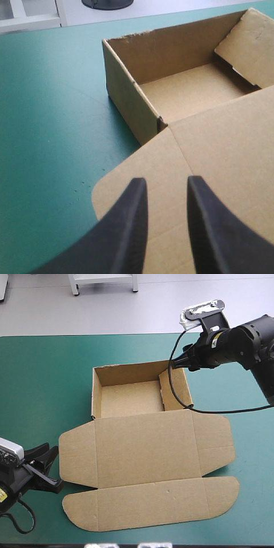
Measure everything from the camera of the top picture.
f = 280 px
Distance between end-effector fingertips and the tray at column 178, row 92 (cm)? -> 38.1 cm
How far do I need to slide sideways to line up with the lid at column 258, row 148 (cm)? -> Right: 8.8 cm
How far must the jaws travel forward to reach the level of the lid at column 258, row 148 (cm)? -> 13.8 cm
